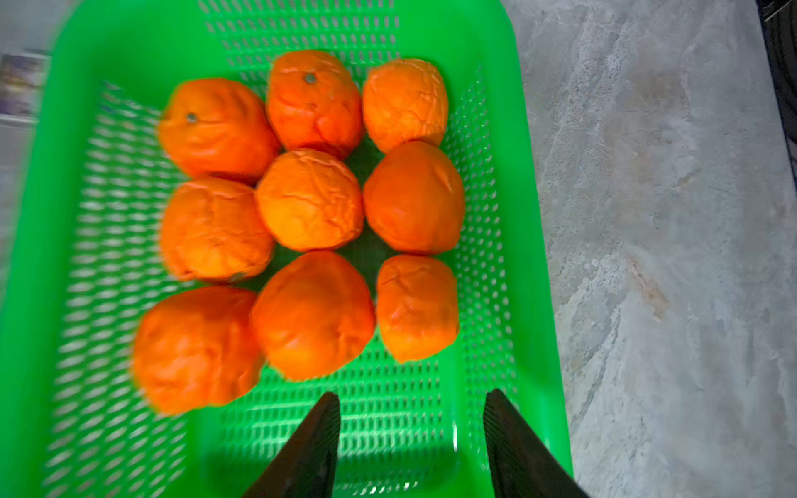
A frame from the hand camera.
(1) how far in front of the tool tip is the orange @ x=314, y=318, along the approach
(in cm)
Solution: Approximately 6.4cm
(2) The gripper should point straight at the green basket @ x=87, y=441. How far must it move in each in-plane direction, in cm?
Solution: Left 18.0cm, down 7.4cm
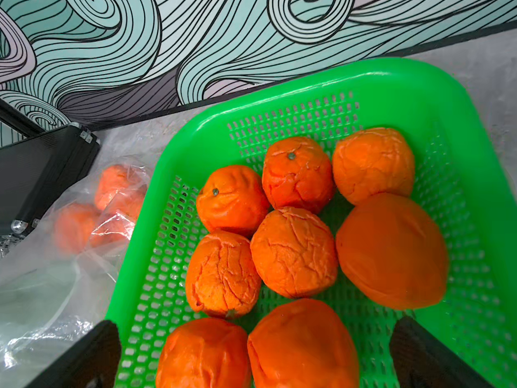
(3) how far in front of the tool tip is the green basket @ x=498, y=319, along the approach
(in cm)
Solution: Approximately 3.5cm
(4) The gripper should point straight at the orange @ x=300, y=345. How far must it move in each in-plane direction, in cm?
Solution: Right 3.1cm, down 7.8cm
